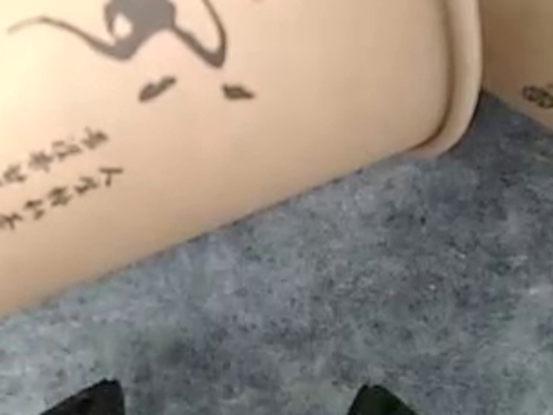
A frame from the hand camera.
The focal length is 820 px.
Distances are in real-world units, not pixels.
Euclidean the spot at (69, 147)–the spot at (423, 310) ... 0.084 metres.
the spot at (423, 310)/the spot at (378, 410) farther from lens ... The spot at (423, 310).
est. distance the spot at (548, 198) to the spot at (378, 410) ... 0.067 metres.
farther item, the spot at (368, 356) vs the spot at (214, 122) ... The spot at (368, 356).
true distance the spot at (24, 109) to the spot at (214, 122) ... 0.023 metres.
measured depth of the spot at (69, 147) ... 0.095 metres.
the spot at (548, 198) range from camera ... 0.167 metres.
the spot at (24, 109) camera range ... 0.092 metres.
